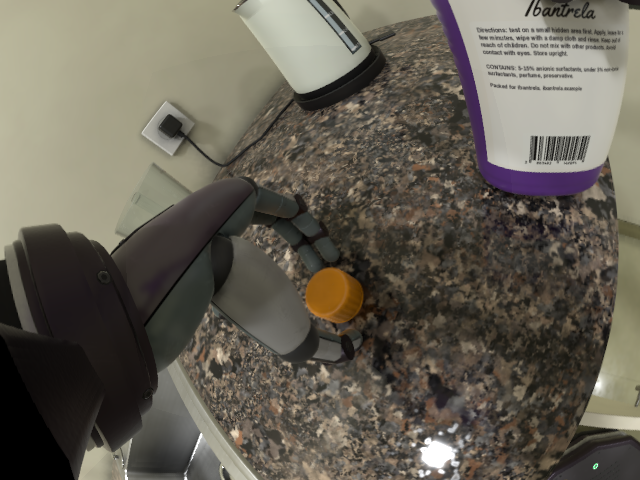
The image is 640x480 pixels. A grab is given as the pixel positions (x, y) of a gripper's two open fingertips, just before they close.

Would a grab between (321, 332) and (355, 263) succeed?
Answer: Yes

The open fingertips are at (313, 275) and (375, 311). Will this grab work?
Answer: Yes

